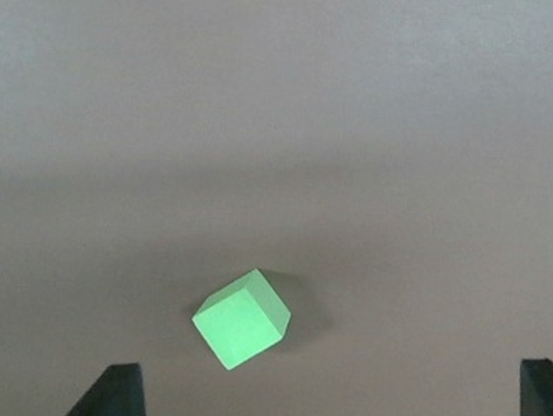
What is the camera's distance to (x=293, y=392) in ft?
2.218

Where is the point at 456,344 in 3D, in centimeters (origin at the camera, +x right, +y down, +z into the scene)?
(18.0, 13.6, 63.7)

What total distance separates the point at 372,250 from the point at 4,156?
0.375 meters

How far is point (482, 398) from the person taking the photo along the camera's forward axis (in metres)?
0.644

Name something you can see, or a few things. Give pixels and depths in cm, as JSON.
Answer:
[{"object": "green cube", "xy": [241, 317], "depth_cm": 60.0}]

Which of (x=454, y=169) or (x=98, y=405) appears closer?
(x=98, y=405)

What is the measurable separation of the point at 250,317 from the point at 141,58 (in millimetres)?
267

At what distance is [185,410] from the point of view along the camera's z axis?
699 mm

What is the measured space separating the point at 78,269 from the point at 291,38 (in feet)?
1.036

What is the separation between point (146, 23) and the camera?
0.623m

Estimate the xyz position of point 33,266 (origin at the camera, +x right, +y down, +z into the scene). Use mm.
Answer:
(-240, 56, 695)

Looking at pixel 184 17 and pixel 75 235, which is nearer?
pixel 184 17

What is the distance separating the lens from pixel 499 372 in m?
0.635

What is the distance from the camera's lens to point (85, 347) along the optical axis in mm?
703

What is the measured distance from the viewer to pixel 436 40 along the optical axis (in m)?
0.578

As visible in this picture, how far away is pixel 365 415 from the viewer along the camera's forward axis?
2.192 feet

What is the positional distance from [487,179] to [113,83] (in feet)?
1.231

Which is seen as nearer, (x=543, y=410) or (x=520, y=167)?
(x=543, y=410)
